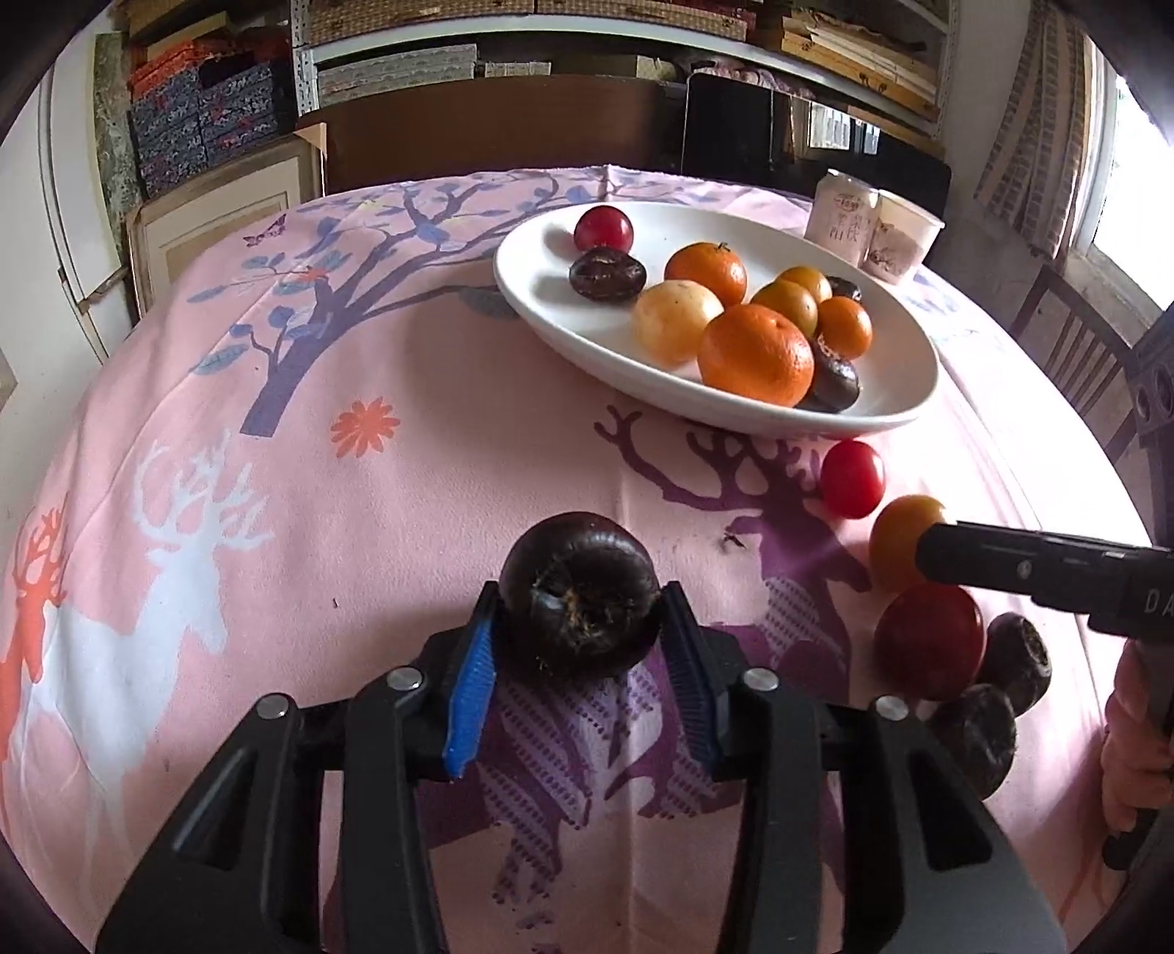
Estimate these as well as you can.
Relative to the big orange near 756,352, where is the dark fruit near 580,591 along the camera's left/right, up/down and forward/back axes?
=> 0.062 m to the left; 0.072 m down; 0.043 m back.
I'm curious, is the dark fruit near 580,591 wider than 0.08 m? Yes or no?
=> No.
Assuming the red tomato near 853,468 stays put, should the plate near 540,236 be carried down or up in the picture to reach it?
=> Down.
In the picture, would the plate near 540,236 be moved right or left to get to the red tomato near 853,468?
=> Right.
